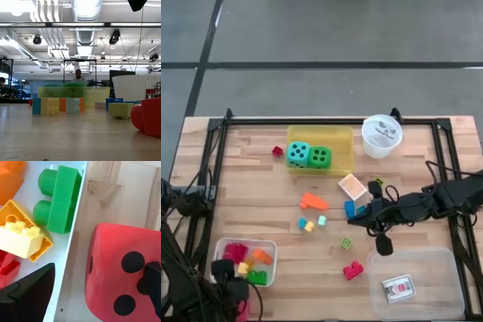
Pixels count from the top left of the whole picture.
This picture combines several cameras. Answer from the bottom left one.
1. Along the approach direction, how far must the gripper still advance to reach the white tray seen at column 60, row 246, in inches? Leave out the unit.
2.8
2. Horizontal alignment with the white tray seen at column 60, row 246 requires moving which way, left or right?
left
